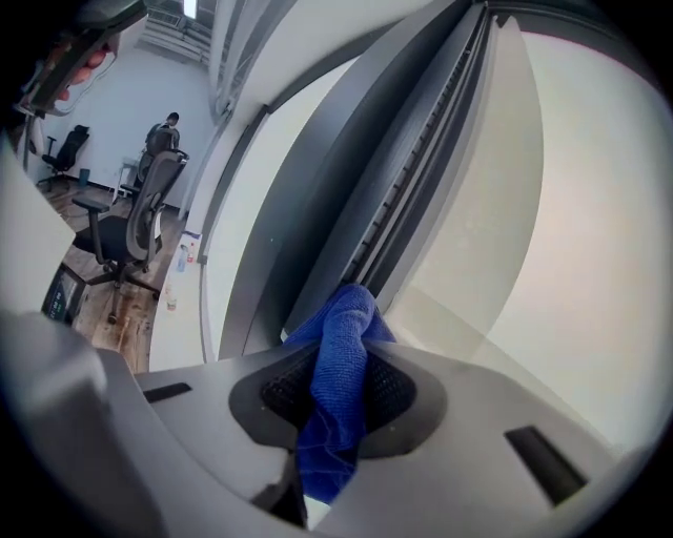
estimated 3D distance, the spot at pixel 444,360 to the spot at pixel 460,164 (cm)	16.3
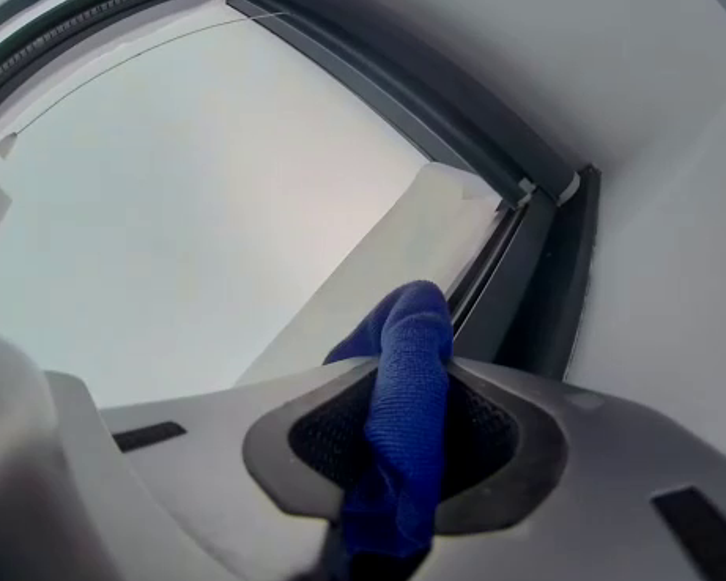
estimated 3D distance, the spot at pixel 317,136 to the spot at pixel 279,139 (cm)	4.4
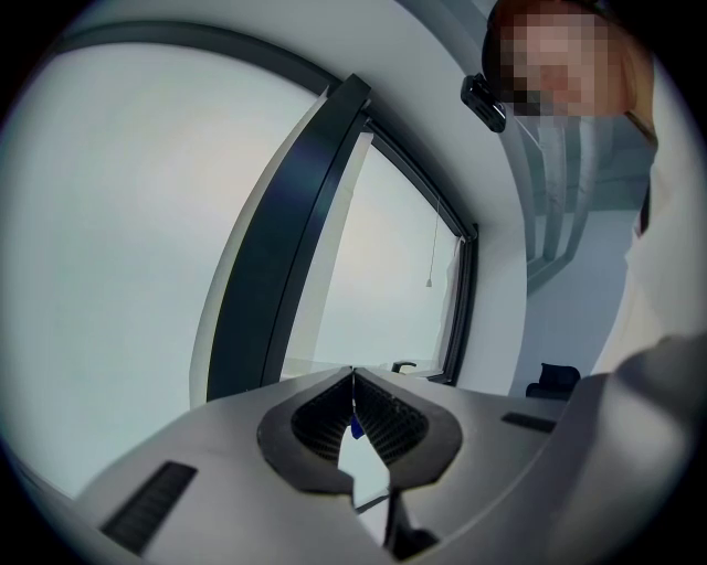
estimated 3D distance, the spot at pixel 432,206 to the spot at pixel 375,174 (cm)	36.5
